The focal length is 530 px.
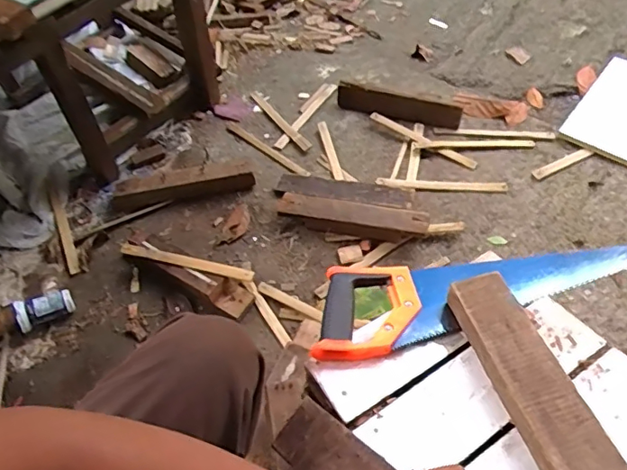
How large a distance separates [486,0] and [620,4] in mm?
414

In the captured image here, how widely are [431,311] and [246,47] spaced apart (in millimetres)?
1280

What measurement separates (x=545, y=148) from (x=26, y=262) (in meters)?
1.24

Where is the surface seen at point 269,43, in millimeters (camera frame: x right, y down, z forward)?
(-140, -611, 1673)

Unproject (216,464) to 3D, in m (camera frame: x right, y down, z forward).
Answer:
(-0.068, 0.161, 0.374)

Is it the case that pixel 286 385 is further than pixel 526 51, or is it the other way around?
pixel 526 51

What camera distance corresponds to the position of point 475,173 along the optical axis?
4.099 ft

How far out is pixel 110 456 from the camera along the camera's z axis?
0.32 m

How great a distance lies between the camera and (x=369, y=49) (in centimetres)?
161.9

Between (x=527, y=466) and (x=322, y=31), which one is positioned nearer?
(x=527, y=466)

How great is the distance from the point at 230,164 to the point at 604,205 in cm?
84.7

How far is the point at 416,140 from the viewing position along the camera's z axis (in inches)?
52.36

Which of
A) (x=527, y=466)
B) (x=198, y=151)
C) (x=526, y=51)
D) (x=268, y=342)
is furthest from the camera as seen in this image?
(x=526, y=51)

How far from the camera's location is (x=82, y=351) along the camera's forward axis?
102.2 cm

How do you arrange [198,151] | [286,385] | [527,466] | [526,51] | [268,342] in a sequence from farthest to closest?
[526,51] > [198,151] > [268,342] > [286,385] > [527,466]

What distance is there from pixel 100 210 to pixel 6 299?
0.909 ft

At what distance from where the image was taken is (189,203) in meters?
1.23

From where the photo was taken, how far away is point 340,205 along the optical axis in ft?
3.77

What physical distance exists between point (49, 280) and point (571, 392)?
3.361 feet

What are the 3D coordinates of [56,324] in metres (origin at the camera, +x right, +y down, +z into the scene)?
(-0.511, 0.178, 1.040)

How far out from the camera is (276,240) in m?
1.16

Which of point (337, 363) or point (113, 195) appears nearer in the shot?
point (337, 363)

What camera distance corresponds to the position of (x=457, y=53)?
5.185ft
